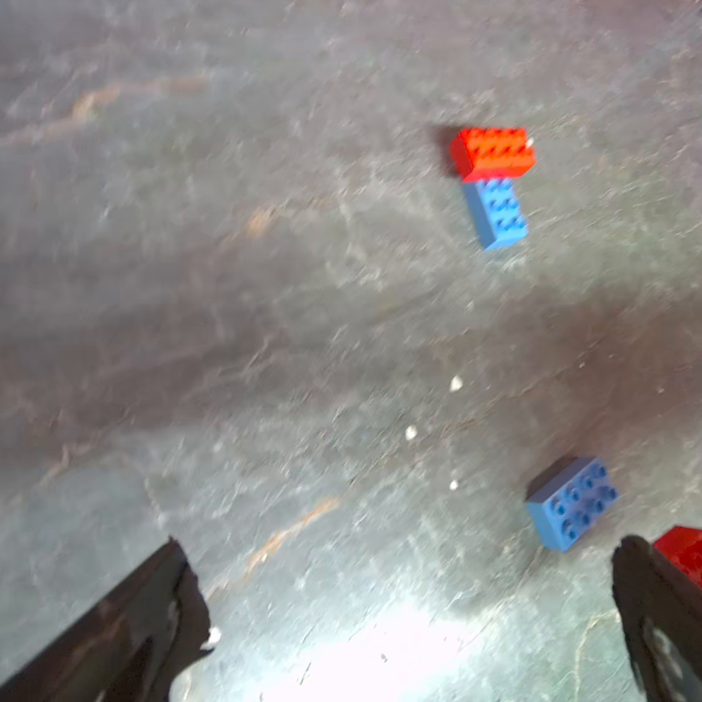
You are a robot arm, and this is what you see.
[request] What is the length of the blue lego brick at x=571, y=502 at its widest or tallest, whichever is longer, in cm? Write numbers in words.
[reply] Six centimetres
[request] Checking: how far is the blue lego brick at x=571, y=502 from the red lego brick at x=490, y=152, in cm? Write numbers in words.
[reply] Twenty-four centimetres
